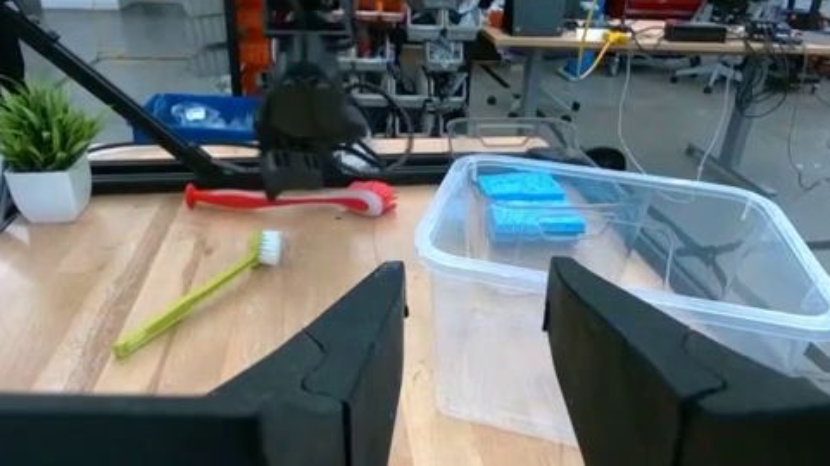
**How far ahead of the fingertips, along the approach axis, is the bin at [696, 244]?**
0.331 metres

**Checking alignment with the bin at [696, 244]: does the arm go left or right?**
Right

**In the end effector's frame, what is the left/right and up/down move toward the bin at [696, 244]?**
Right: 0.227 metres and down: 0.157 metres

